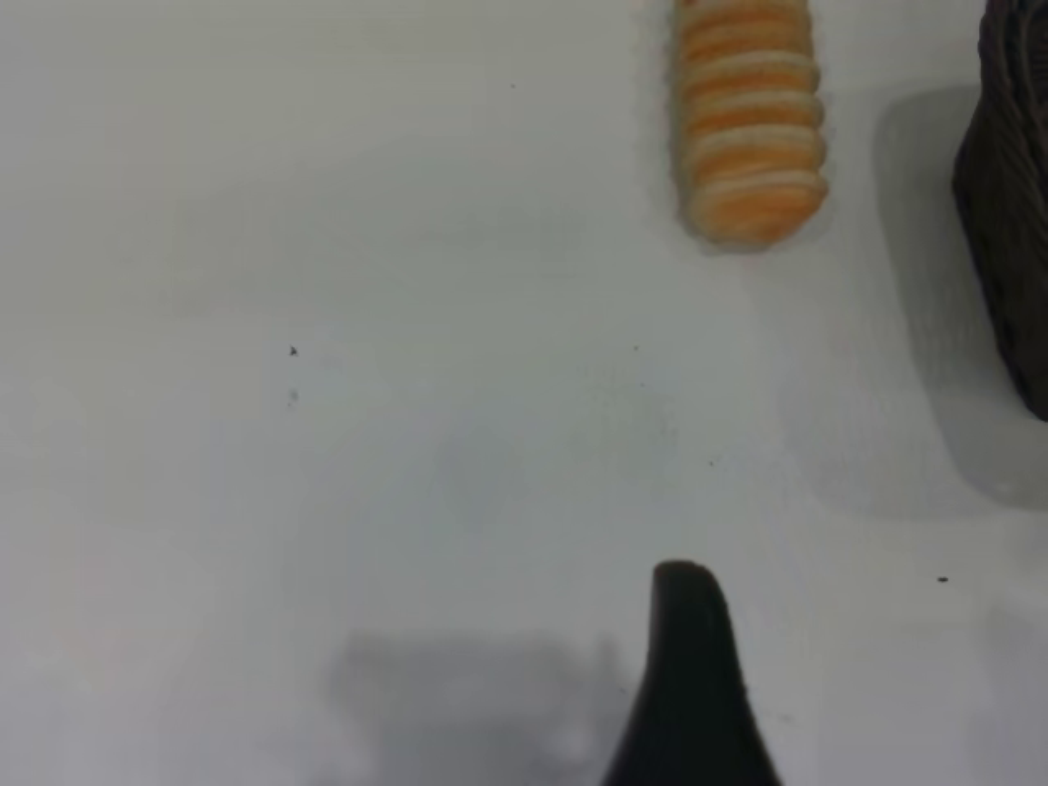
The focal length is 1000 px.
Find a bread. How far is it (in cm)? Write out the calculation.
Position in the image: (752, 123)
Opposite edges: (673, 123), (822, 123)
Apparent size = 822 - 673 = 149 px
True size ~ 6.5 cm
Distance = focal length * true size / apparent size = 1000 * 6.5 / 149 = 43.6 cm
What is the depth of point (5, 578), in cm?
42.3
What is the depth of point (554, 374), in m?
0.447
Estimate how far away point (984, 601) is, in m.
0.425
